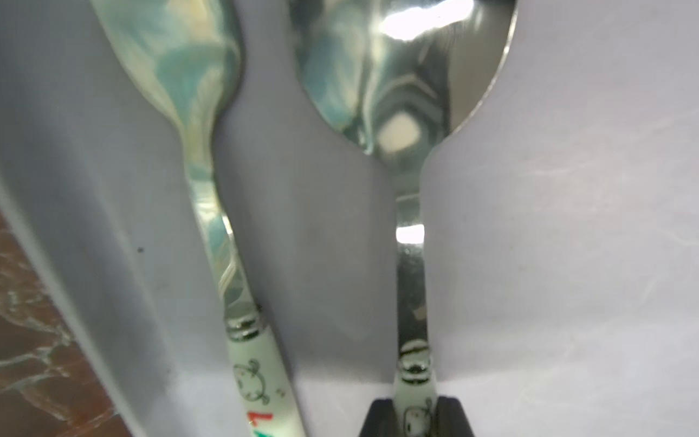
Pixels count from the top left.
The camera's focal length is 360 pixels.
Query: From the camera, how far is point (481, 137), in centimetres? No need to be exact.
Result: 7 cm.
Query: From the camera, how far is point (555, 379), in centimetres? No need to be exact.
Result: 10 cm.
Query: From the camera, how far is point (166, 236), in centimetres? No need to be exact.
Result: 9 cm.
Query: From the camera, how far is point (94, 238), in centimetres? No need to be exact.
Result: 9 cm.
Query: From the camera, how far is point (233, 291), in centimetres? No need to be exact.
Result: 9 cm.
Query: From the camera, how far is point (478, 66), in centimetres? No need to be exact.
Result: 6 cm.
